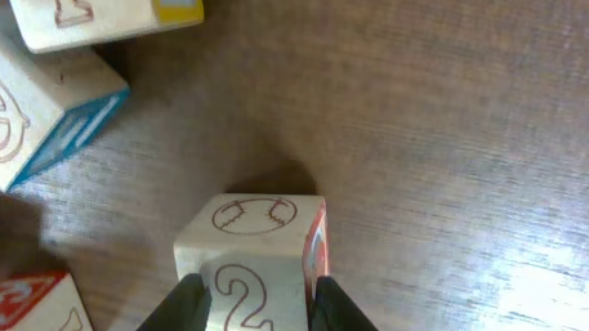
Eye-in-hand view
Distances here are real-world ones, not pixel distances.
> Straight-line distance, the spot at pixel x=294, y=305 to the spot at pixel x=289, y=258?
0.4 inches
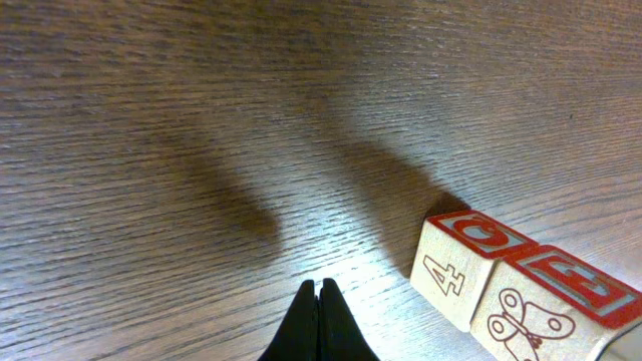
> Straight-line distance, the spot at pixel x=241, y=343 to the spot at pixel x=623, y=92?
8.1 inches
